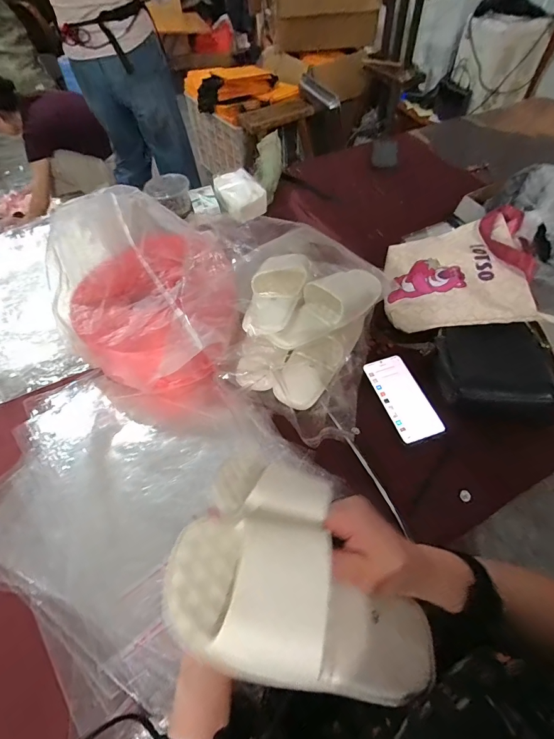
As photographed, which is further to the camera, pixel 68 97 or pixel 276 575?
pixel 68 97

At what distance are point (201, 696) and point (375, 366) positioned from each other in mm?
507

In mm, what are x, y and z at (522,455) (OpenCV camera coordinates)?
(375, 132, 560)

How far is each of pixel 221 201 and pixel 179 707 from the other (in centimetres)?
102.3

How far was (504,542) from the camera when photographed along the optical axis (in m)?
1.097

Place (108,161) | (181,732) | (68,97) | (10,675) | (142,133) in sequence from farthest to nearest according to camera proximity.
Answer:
1. (108,161)
2. (68,97)
3. (142,133)
4. (10,675)
5. (181,732)

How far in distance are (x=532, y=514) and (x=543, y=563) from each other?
148 millimetres

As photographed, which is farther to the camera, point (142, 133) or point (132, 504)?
point (142, 133)

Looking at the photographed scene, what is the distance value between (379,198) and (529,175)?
43.4 centimetres

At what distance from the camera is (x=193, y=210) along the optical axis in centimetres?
98.2

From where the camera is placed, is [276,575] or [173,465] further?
[173,465]

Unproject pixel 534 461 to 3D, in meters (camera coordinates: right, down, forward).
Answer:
(0.390, 0.139, 0.554)

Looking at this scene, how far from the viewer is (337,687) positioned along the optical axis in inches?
11.15

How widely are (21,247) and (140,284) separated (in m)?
0.463

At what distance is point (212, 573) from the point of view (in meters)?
0.295

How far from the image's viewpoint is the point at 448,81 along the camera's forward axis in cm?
210.8

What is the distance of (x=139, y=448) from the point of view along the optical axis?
57.9 cm

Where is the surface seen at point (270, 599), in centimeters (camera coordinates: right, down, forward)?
(-0.5, 16.8, 26.6)

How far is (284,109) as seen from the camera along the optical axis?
1.911m

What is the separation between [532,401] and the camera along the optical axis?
1.799 feet

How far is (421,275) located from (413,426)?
300 millimetres

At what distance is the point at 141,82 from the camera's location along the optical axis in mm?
1442

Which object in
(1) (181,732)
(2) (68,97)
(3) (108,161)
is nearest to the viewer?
(1) (181,732)
